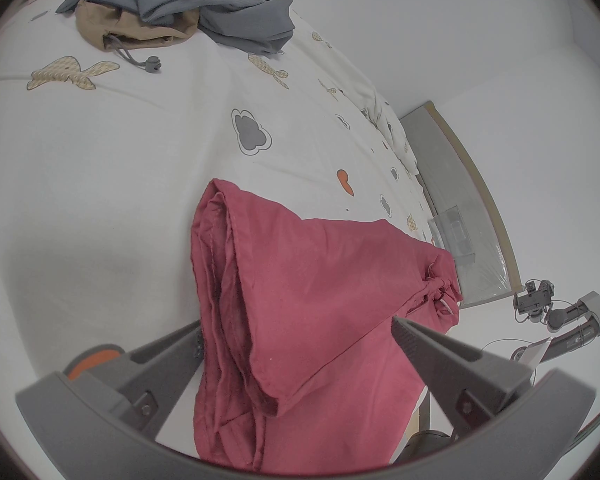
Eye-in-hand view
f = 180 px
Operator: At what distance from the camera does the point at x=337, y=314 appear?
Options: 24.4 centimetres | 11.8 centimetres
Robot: 11.8 centimetres
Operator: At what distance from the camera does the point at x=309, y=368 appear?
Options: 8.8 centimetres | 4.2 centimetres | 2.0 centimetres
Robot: 8.8 centimetres
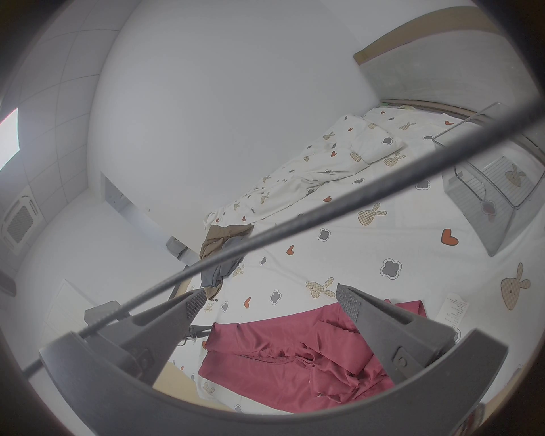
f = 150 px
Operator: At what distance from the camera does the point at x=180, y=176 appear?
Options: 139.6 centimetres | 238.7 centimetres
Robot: 139.6 centimetres
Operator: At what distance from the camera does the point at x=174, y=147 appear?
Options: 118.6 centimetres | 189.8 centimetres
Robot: 118.6 centimetres
